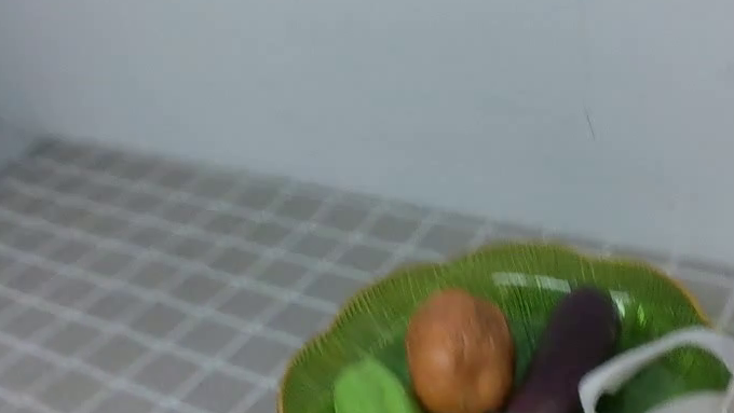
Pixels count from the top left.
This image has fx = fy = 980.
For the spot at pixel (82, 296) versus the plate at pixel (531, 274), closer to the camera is the plate at pixel (531, 274).
